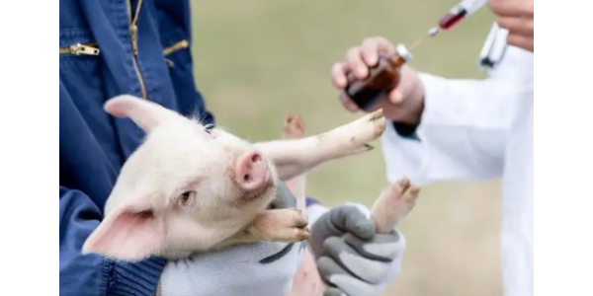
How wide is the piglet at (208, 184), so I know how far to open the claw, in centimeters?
I'd estimate 12.0 cm.

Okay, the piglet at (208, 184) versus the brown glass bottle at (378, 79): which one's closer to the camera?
Looks like the piglet.

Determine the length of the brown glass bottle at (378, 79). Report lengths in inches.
around 3.5 in

